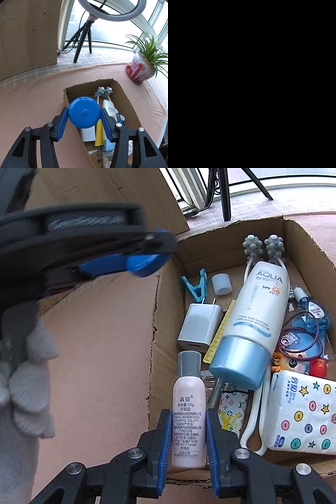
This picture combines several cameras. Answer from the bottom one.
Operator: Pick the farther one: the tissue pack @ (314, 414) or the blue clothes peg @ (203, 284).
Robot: the blue clothes peg
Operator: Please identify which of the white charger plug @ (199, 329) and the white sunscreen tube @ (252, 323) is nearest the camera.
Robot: Should be the white sunscreen tube.
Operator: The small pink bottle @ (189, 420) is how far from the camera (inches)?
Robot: It's 4.2 in away.
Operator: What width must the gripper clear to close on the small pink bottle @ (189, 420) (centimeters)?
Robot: About 1.9 cm, judging by the image.
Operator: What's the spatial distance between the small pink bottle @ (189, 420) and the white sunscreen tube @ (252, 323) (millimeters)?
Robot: Looks like 91 mm.
